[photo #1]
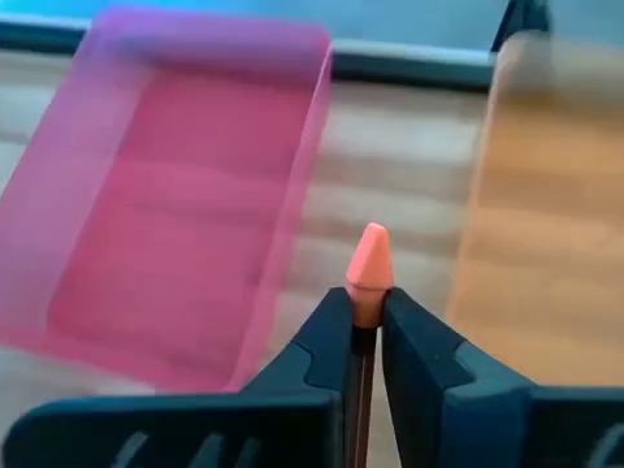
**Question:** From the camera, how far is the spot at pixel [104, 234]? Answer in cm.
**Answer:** Depth: 34.3 cm.

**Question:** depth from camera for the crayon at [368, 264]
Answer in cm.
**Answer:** 10.1 cm, roughly.

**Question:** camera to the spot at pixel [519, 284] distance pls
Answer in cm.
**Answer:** About 28.6 cm from the camera.

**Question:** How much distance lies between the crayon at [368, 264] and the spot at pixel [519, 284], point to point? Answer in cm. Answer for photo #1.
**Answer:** Estimated: 22.8 cm.

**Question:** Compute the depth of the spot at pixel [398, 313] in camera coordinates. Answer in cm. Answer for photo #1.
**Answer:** 8.8 cm, roughly.

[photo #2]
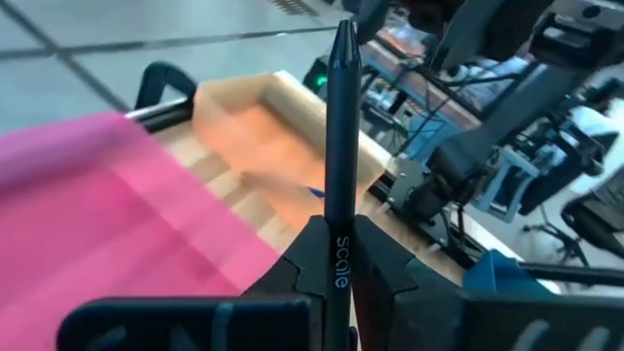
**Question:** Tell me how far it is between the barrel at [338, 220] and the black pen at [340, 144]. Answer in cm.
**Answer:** The distance is about 2.2 cm.

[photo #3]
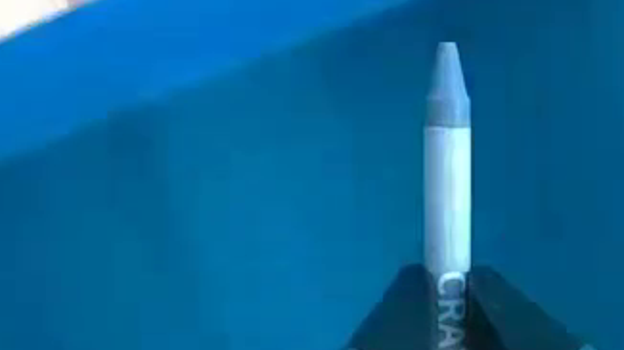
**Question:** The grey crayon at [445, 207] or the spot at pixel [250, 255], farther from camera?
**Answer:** The spot at pixel [250, 255] is deeper.

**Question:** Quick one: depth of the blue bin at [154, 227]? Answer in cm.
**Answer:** I'd say 20.1 cm.

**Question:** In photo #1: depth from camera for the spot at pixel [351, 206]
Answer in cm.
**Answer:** Approximately 32.3 cm.

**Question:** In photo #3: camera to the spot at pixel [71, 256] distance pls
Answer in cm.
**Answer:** It's roughly 21.1 cm from the lens.

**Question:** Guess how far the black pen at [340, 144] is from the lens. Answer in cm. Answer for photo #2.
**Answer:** It's roughly 9.5 cm from the lens.

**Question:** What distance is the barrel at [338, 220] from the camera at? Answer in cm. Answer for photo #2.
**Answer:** About 9.7 cm.

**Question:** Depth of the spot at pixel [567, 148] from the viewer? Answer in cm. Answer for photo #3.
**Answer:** It's about 16.2 cm away.

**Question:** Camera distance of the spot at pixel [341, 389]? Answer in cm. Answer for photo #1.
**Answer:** Roughly 6.1 cm.

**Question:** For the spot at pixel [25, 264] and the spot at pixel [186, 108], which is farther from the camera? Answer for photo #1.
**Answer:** The spot at pixel [186, 108] sits farther back.

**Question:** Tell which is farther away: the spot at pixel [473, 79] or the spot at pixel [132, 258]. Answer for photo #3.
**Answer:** The spot at pixel [132, 258], I'd say.

